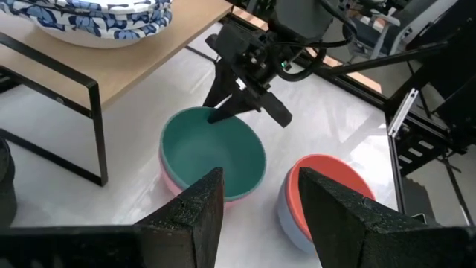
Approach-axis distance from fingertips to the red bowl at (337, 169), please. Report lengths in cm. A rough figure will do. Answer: approx. 25 centimeters
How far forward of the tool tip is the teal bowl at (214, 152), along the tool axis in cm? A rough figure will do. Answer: approx. 24 centimeters
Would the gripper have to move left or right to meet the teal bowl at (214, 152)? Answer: left
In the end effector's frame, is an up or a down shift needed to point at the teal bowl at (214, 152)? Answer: down
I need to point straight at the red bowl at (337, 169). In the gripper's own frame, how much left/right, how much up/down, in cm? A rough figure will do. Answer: 15 centimeters to the right; 13 centimeters down
